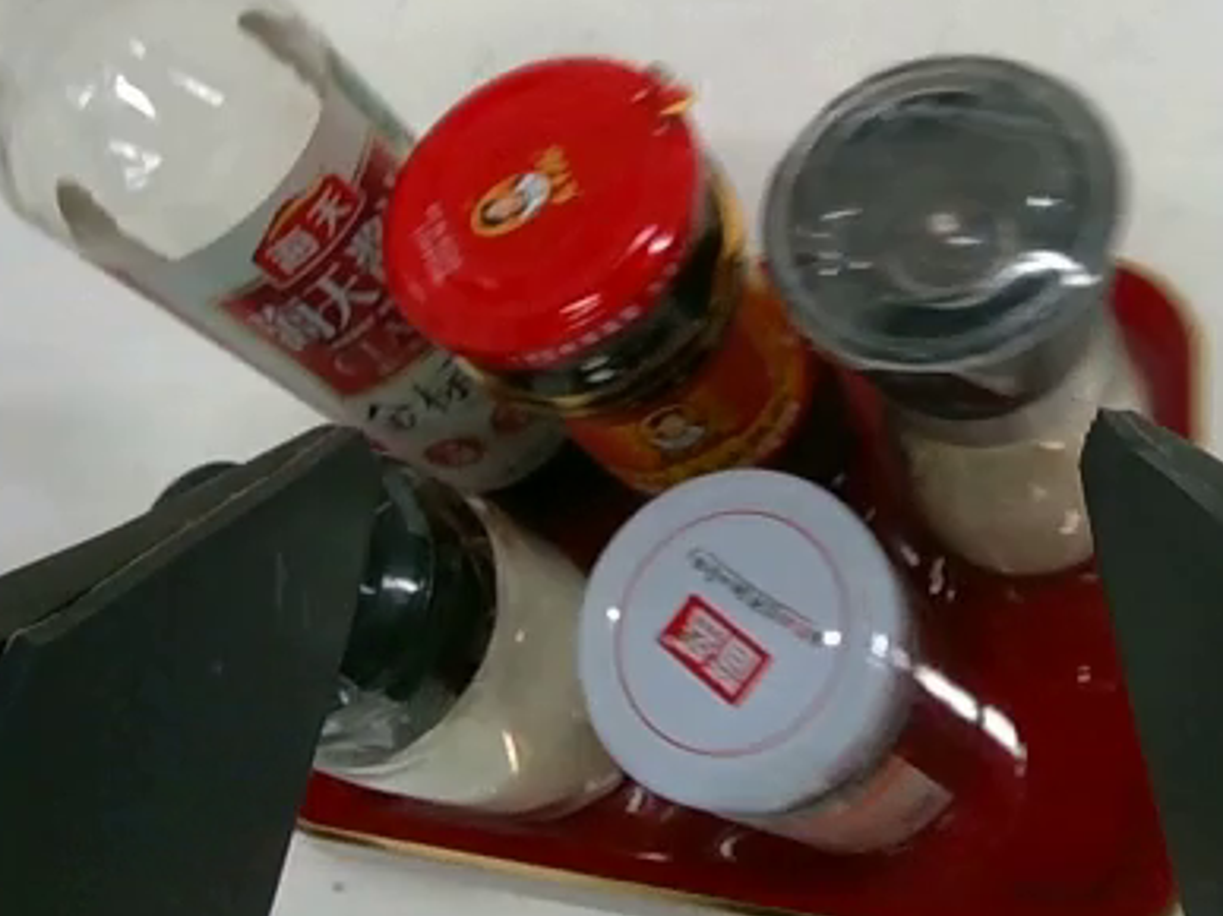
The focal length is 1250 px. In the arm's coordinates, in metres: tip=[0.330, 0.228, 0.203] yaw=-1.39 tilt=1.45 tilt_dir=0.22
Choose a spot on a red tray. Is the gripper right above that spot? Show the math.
Red tray: pixel (1038, 873)
Spot straight below the gripper: (897, 651)
Gap right in the image ≈ 0.008 m
Gap up in the image ≈ -0.026 m
Image right, in the arm's axes = (cos(yaw), sin(yaw)) = (cos(-1.39), sin(-1.39)) = (0.180, -0.984)
Image up, in the arm's axes = (-sin(yaw), cos(yaw)) = (0.984, 0.180)
Move = gap right * image right + gap up * image up = 0.008 * (0.180, -0.984) + (-0.026) * (0.984, 0.180) = (-0.024, -0.013) m
Target = tip + move = (0.330, 0.228) + (-0.024, -0.013) = (0.306, 0.215) m
Distance to move = sqrt((-0.024)^2 + (-0.013)^2) = 0.027 m
Lined up (within 0.02 m)? 0.027 >= 0.02, so no
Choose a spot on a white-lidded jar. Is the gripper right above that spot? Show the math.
White-lidded jar: pixel (744, 623)
Spot straight below the gripper: (897, 651)
Gap right in the image ≈ -0.027 m
Gap up in the image ≈ 0.006 m
Image right, in the arm's axes = (cos(yaw), sin(yaw)) = (cos(-1.39), sin(-1.39)) = (0.180, -0.984)
Image up, in the arm's axes = (-sin(yaw), cos(yaw)) = (0.984, 0.180)
Move = gap right * image right + gap up * image up = -0.027 * (0.180, -0.984) + 0.006 * (0.984, 0.180) = (0.001, 0.028) m
Target = tip + move = (0.330, 0.228) + (0.001, 0.028) = (0.331, 0.256) m
Distance to move = sqrt(0.001^2 + 0.028^2) = 0.028 m
Lined up (within 0.02 m)? 0.028 >= 0.02, so no
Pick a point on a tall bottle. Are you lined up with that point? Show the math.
Tall bottle: pixel (175, 131)
Spot straight below the gripper: (897, 651)
Gap right in the image ≈ -0.106 m
Gap up in the image ≈ 0.079 m
Image right, in the arm's axes = (cos(yaw), sin(yaw)) = (cos(-1.39), sin(-1.39)) = (0.180, -0.984)
Image up, in the arm's axes = (-sin(yaw), cos(yaw)) = (0.984, 0.180)
Move = gap right * image right + gap up * image up = -0.106 * (0.180, -0.984) + 0.079 * (0.984, 0.180) = (0.059, 0.119) m
Target = tip + move = (0.330, 0.228) + (0.059, 0.119) = (0.389, 0.347) m
Distance to move = sqrt(0.059^2 + 0.119^2) = 0.133 m
Lined up (within 0.02 m)? 0.133 >= 0.02, so no
